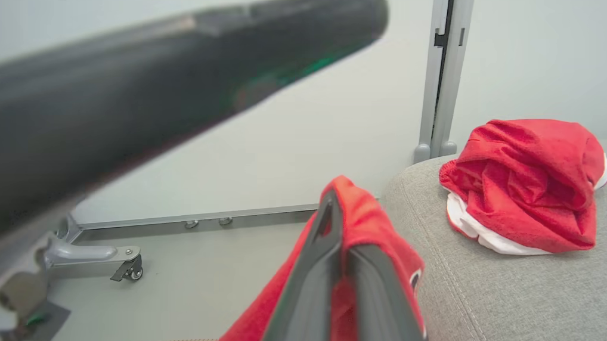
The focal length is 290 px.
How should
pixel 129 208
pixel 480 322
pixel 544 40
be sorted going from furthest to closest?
pixel 129 208
pixel 544 40
pixel 480 322

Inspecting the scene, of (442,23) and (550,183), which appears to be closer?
(550,183)

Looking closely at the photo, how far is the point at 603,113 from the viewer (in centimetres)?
64.8

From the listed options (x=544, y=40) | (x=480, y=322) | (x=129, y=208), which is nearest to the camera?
(x=480, y=322)

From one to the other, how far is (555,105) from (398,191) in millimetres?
552

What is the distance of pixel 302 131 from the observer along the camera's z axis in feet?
2.30

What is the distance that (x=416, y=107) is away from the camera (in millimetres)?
667

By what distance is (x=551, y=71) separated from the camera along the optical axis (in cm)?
60.8

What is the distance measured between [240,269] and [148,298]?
0.21 metres

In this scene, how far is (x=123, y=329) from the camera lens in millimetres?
640

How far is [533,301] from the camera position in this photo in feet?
0.72

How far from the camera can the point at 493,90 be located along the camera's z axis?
638 millimetres

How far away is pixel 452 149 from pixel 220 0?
61.1 cm

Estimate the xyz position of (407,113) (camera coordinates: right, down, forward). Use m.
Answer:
(0.246, -0.134, 0.674)

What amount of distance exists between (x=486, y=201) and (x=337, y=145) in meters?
0.47

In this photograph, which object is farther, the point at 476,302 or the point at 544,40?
the point at 544,40

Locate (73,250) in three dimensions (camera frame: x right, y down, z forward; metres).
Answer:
(-0.545, 0.189, 0.727)

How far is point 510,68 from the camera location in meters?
0.61

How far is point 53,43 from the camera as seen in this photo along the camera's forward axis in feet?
2.00

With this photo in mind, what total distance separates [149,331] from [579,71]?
111.5 cm

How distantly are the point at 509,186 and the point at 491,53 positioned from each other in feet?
1.55

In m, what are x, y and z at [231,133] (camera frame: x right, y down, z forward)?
(-0.167, -0.085, 0.707)

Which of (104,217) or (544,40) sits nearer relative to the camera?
(544,40)
